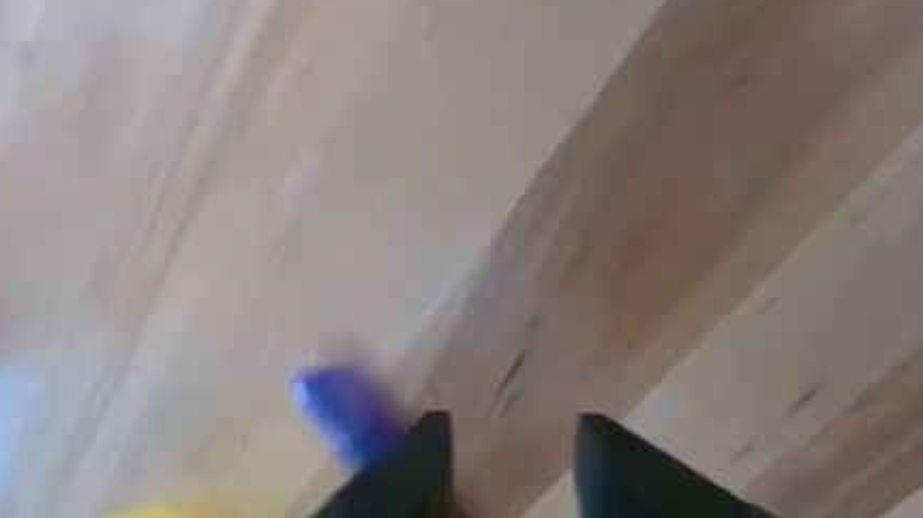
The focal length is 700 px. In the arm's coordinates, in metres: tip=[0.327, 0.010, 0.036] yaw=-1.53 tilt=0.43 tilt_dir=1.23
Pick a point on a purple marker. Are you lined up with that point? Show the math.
Purple marker: at (343, 401)
Where the gripper would land: (578, 394)
Error right in the picture ≈ -0.055 m
Error up in the picture ≈ -0.008 m
Picture right, in the arm's axes = (cos(yaw), sin(yaw)) = (cos(-1.53), sin(-1.53)) = (0.041, -0.999)
Picture up, in the arm's axes = (-sin(yaw), cos(yaw)) = (0.999, 0.041)
Move = error right * picture right + error up * picture up = -0.055 * (0.041, -0.999) + (-0.008) * (0.999, 0.041) = (-0.010, 0.055) m
Goal = tip + move = (0.327, 0.010) + (-0.010, 0.055) = (0.317, 0.065) m
Length of the move = sqrt((-0.010)^2 + 0.055^2) = 0.056 m
Lined up (within 0.02 m)? 0.056 >= 0.02, so no
